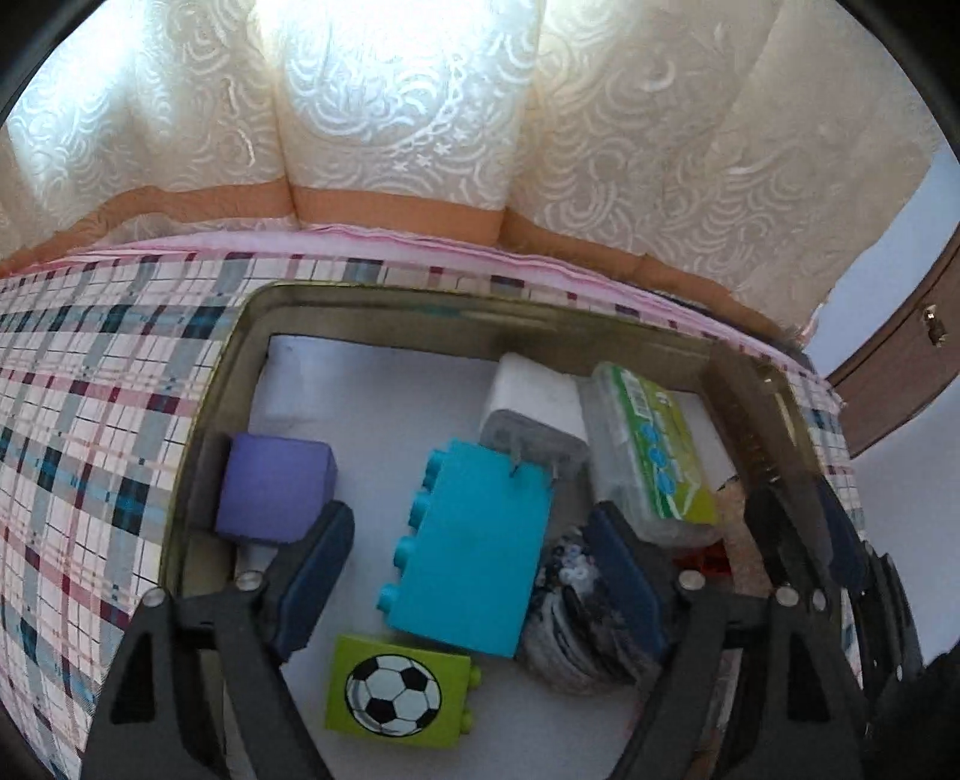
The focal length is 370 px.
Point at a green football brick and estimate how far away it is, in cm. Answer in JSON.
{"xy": [398, 694], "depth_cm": 7.7}
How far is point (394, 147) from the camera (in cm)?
16.2
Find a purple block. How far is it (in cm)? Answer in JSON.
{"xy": [278, 483], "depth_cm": 11.0}
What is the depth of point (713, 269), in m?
0.223
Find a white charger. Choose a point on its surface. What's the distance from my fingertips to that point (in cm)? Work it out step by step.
Where the fingertips would meet: at (468, 506), depth ≈ 13.1 cm
White charger: at (531, 420), depth ≈ 11.8 cm
Ahead = object depth − fingertip depth = 11.8 − 13.1 = -1.3 cm
Right of the fingertips ≈ 2.1 cm
Down from the fingertips ≈ -3.1 cm
Straight-line distance = √(ahead² + right² + down²) = √((-1.3)² + 2.1² + (-3.1)²) = 4.0 cm
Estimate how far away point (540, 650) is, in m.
0.094
